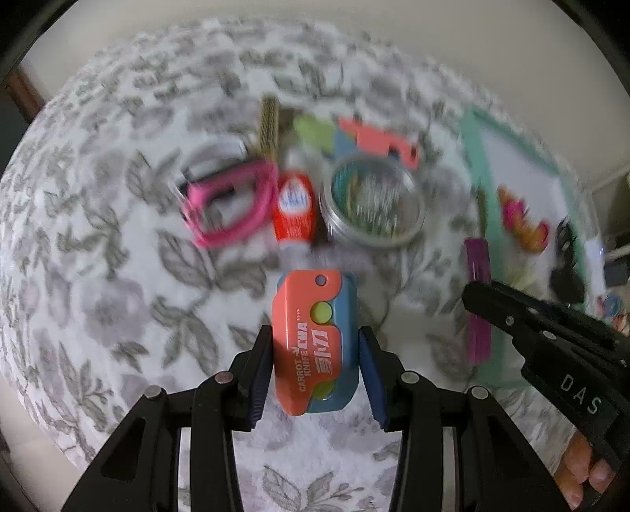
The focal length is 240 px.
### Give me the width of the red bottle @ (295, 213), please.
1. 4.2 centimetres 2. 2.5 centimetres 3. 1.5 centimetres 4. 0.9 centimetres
2. 2.5 centimetres

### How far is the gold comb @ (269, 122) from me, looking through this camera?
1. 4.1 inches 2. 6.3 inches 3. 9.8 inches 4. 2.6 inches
2. 6.3 inches

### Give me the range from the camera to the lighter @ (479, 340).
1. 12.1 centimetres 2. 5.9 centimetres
1. 12.1 centimetres

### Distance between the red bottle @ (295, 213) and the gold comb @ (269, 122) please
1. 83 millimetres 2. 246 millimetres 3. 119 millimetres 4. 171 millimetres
1. 83 millimetres

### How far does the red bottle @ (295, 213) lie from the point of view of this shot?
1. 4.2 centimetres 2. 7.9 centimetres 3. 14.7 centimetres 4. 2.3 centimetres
3. 14.7 centimetres

